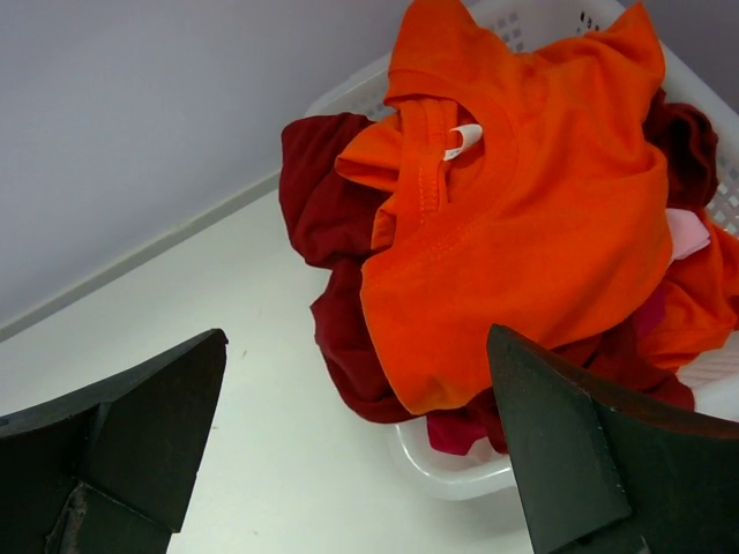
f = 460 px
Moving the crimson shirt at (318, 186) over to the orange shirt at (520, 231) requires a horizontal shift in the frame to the right.
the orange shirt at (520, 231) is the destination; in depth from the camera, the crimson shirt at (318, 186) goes closer
